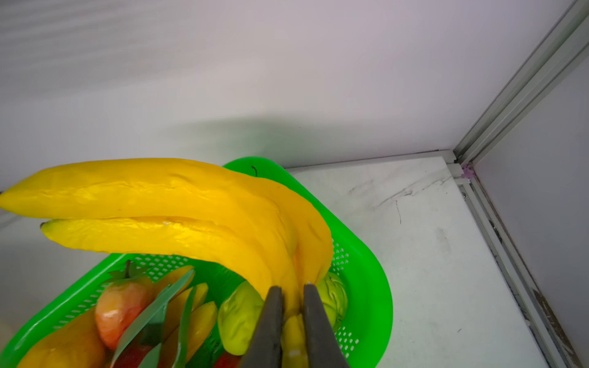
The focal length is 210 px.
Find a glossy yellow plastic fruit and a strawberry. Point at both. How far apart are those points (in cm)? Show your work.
Glossy yellow plastic fruit: pixel (72, 348), depth: about 19.5 cm
Strawberry: pixel (127, 295), depth: about 21.7 cm
Difference in the image plane: about 4.9 cm
Depth difference = 21.7 - 19.5 = 2.2 cm
Straight-line distance = sqrt(difference in the image plane^2 + depth difference^2) = sqrt(4.9^2 + 2.2^2) = 5.4 cm
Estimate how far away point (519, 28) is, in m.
0.227
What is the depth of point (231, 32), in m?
0.217
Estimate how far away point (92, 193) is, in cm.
12.6
